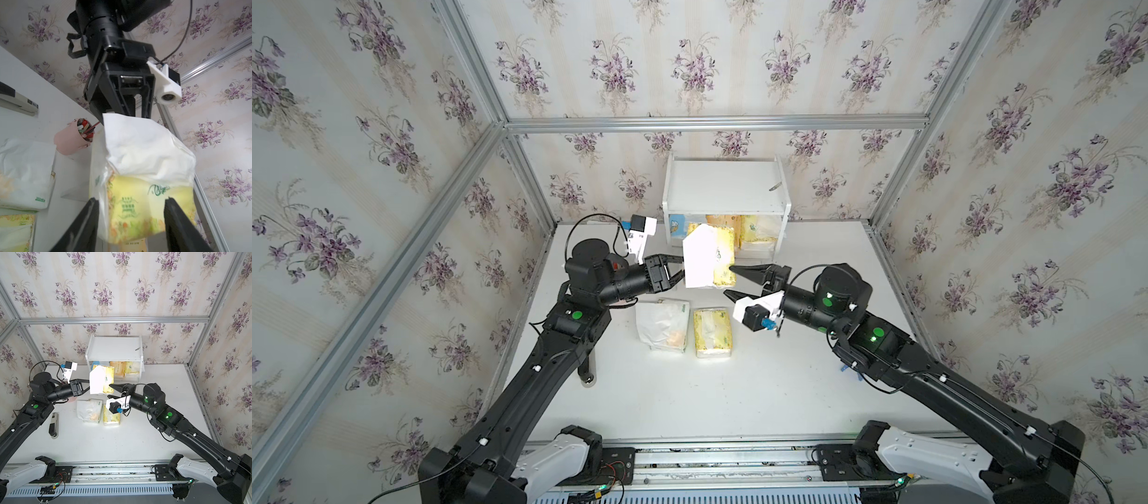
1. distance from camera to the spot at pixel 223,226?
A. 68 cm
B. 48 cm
B.
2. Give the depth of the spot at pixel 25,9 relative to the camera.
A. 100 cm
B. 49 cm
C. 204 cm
B.
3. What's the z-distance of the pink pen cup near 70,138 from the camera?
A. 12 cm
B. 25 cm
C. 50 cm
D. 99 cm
C.
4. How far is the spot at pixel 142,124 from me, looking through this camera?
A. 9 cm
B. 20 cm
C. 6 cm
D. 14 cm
D.
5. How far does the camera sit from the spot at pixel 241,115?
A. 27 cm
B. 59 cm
B.
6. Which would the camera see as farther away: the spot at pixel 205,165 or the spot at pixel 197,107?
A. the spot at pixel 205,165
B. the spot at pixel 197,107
B.
